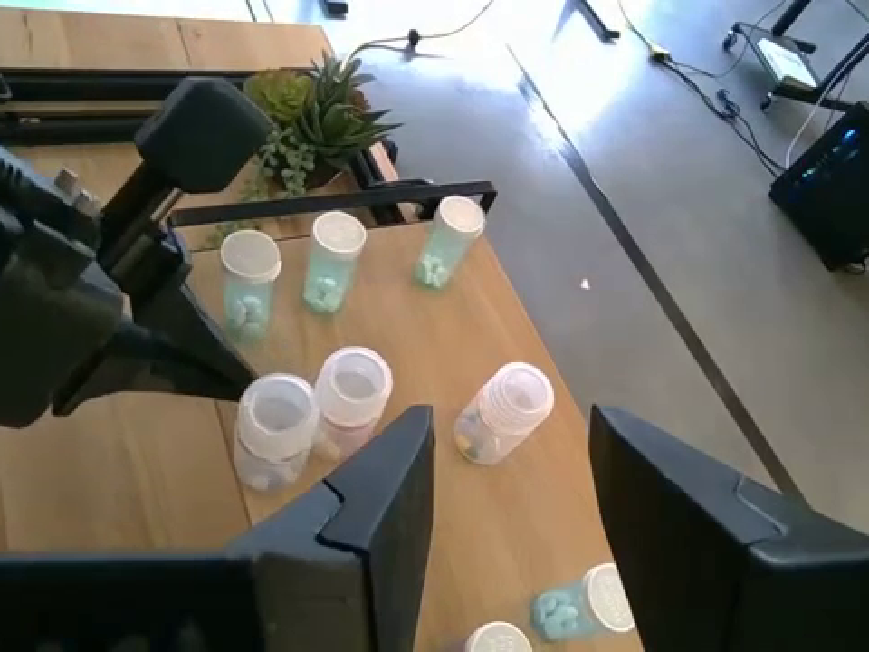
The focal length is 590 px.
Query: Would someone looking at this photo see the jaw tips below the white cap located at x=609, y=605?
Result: no
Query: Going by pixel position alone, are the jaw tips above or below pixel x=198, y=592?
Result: above
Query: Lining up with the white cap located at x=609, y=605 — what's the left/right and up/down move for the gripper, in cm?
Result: right 4.7 centimeters; down 13.2 centimeters
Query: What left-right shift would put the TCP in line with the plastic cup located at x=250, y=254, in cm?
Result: left 10.9 centimeters
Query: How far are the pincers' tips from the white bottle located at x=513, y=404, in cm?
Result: roughly 17.0 centimeters
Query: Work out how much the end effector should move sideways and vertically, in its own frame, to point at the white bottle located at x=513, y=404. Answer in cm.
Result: right 1.2 centimeters; down 7.6 centimeters
